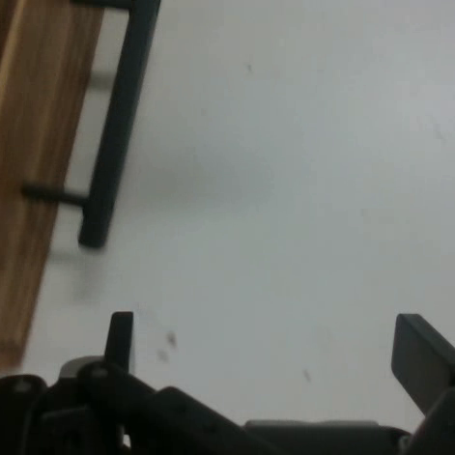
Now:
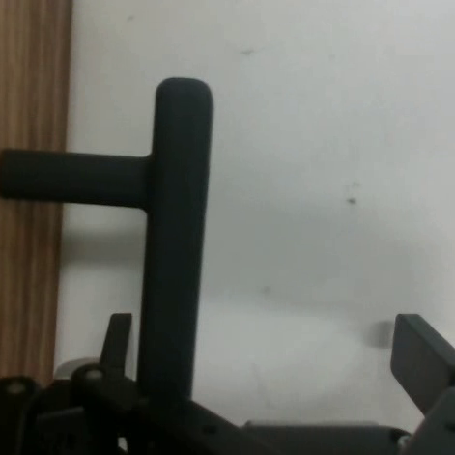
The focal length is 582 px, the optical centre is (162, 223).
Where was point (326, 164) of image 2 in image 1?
[238, 45]
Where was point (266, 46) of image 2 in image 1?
out of view
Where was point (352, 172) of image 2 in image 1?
[251, 50]
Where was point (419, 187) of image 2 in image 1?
[283, 59]
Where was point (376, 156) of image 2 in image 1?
[263, 43]
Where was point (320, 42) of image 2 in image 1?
out of view
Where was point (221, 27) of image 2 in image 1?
out of view
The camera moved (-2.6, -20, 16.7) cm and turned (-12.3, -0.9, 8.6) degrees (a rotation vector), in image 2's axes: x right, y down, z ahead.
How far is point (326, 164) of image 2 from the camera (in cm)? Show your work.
Match in image 1: (238, 45)
Lens distortion: small
Corrected for the turn = (238, 45) rotated by (12.3, 0.9, -8.6) degrees = (215, -115)
Disparity in y = -115 - 164 = -279 px
Pixels from centre = -115 - 223 = -338 px
Depth = (focal length * move down - pixels from centre * move ahead) / disparity = (582 * (-20) - (-338) * 16.7) / (-279) = (-11640 - (-5644.6)) / (-279) = -5995.4 / (-279) = 21.5 cm
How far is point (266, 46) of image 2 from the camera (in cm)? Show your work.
Match in image 1: out of view, so can't triangulate
Depth by eye ~ 21.7 cm
